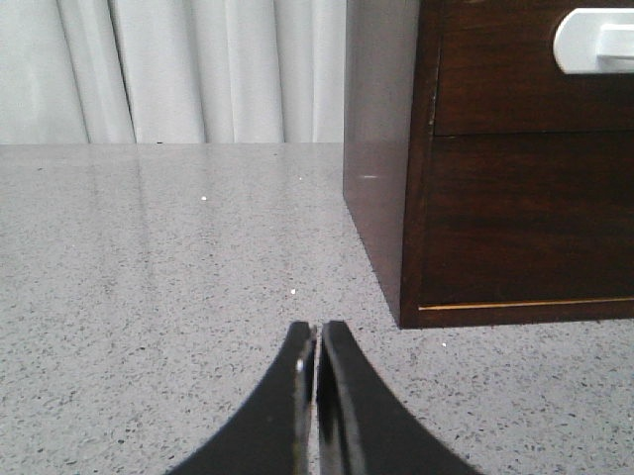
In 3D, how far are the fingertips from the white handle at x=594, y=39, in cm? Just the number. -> 21.5
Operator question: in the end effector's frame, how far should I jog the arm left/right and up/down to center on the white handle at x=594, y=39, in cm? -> 13.5 to the right, 6.9 up
